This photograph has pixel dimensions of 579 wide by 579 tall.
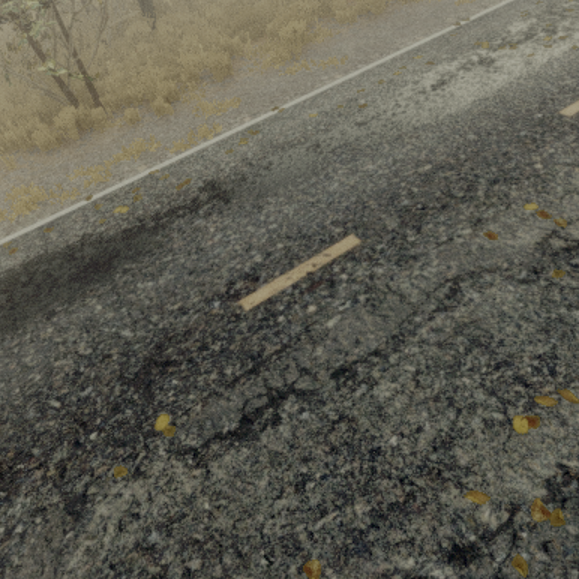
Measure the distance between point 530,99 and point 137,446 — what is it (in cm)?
671

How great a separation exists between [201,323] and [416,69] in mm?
6053

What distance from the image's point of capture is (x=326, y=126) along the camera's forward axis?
7.35 meters

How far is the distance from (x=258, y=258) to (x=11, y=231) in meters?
4.22

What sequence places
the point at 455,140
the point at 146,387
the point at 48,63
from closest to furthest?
the point at 146,387, the point at 455,140, the point at 48,63

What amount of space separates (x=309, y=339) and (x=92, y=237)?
3.56 metres

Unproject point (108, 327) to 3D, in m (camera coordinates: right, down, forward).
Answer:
(-1.91, 0.41, 5.06)

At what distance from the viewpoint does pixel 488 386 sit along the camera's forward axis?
3.91m

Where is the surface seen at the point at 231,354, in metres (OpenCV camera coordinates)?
(-0.55, 0.62, 4.52)

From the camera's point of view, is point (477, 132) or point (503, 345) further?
point (477, 132)

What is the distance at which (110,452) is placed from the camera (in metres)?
4.01

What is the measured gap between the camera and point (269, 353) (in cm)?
447

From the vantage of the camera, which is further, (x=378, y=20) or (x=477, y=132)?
(x=378, y=20)

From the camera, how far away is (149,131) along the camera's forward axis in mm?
8812

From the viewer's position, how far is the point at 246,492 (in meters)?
3.61

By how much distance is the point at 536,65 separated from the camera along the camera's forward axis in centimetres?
747

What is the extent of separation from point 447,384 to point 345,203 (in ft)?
8.89

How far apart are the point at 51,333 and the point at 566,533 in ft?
16.3

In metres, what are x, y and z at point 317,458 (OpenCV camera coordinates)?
(0.22, 1.32, 3.71)

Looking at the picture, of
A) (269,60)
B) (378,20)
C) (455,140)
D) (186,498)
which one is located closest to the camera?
(186,498)

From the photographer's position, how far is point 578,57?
24.3 ft

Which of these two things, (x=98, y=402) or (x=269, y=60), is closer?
(x=98, y=402)

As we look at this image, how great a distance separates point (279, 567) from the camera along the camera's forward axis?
3.23 metres
